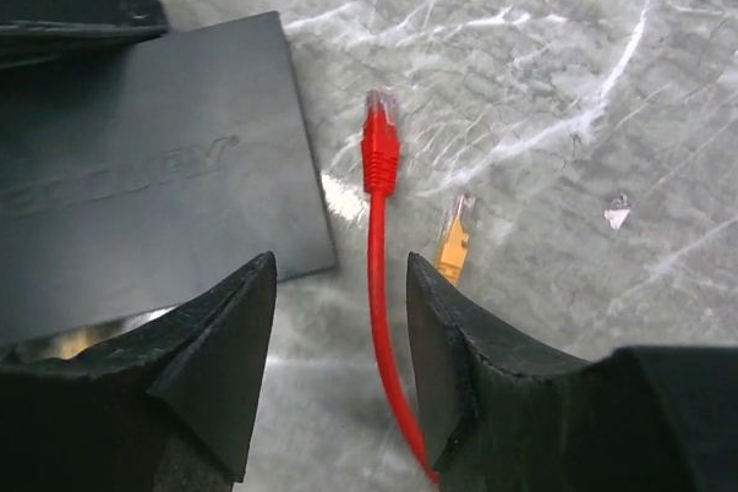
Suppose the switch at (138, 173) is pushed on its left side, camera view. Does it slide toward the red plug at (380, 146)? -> Yes.
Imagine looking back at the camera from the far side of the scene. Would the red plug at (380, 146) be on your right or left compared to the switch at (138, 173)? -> Left.
